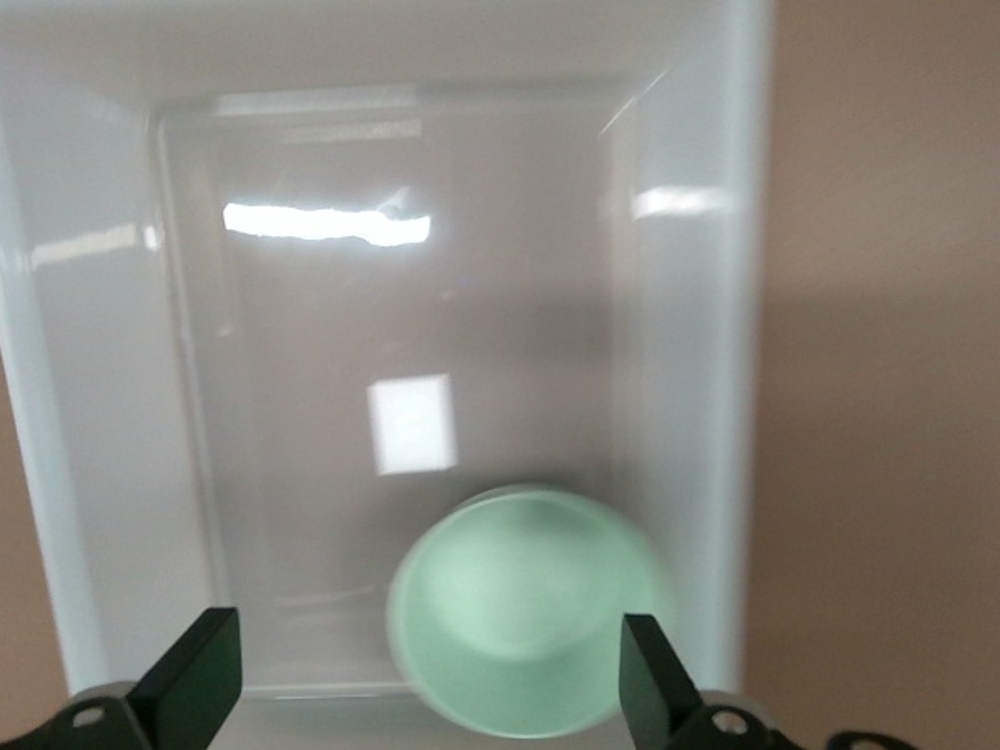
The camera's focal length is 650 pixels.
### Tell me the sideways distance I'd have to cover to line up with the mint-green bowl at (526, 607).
Right 1.5in

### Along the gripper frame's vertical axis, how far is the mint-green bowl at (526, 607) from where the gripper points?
Down 2.2in

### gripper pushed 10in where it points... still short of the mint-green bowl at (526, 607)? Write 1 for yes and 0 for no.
0

